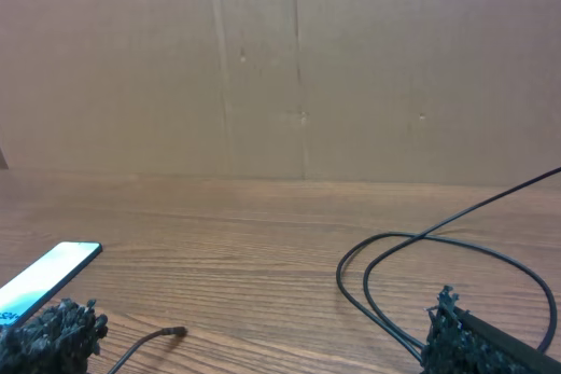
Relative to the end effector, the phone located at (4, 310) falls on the left.
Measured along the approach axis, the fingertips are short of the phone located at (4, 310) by 8.9 inches.
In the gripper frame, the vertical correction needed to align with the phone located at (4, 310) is 8.4 inches down.
